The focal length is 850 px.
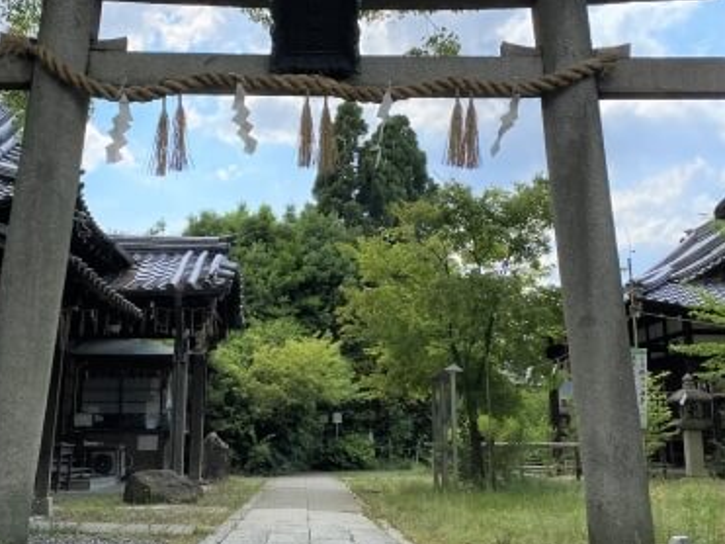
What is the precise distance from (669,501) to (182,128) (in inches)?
323

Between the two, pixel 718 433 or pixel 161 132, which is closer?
pixel 161 132

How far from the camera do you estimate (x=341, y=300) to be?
33.3 m

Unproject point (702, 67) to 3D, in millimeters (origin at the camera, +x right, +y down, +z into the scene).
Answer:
(2416, -1459, 6114)

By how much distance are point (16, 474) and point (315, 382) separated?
21.5 meters

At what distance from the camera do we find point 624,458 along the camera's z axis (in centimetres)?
569

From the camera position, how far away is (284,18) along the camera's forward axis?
602 centimetres

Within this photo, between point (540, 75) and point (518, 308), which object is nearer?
point (540, 75)

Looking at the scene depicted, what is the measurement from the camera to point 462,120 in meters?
6.18

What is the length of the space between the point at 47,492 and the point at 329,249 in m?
24.0

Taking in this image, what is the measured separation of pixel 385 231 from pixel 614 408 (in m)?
10.4

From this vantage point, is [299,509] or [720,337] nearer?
[299,509]

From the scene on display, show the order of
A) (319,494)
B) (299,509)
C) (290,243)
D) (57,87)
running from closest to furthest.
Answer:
(57,87) < (299,509) < (319,494) < (290,243)

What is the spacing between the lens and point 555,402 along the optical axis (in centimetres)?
2656

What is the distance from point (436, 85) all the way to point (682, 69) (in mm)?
1762

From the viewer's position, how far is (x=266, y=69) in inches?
237

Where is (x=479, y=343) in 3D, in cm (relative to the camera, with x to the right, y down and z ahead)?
(208, 125, 1547)

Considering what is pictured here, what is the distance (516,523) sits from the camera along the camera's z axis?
9347mm

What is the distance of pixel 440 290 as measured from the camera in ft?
47.9

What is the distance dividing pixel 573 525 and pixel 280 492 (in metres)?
9.70

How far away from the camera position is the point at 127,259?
1372 centimetres

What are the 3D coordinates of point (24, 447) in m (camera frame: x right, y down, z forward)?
(-2.17, 1.11, 5.47)

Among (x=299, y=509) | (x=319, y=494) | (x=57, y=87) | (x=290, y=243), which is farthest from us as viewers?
(x=290, y=243)
